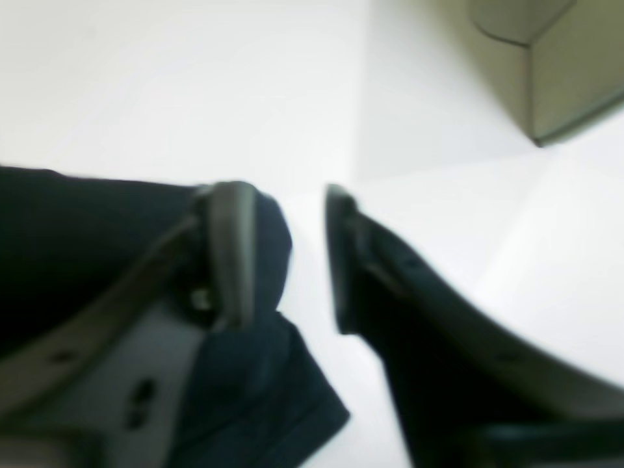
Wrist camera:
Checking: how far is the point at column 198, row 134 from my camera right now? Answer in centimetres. around 24.2 centimetres
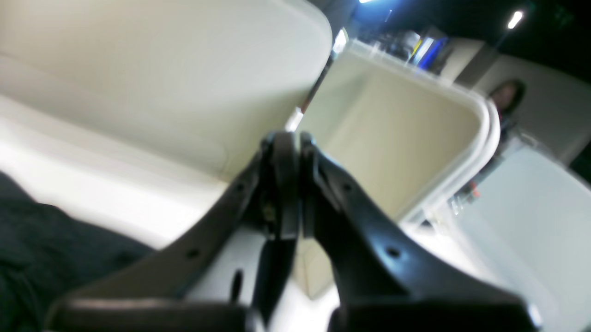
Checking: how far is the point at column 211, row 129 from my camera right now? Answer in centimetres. around 62.8 centimetres
